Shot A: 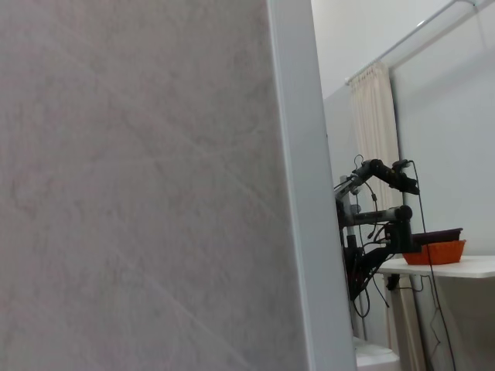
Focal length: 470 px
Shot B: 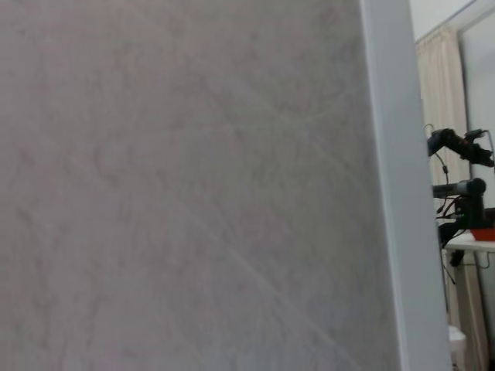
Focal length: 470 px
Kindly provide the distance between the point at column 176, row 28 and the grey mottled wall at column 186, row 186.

0.17 m

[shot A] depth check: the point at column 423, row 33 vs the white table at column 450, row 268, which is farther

the point at column 423, row 33

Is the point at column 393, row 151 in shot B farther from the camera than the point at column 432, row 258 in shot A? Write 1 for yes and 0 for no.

0

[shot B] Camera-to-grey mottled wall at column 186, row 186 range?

0.50 m

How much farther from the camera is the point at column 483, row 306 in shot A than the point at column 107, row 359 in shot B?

1.96 m

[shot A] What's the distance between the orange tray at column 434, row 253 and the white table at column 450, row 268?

0.13 m

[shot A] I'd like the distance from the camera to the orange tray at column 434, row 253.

2.18 m

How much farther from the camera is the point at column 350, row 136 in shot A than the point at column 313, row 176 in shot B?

2.90 m

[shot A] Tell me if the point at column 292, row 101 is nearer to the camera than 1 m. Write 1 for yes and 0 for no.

1

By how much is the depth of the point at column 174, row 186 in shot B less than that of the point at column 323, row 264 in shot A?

0.08 m

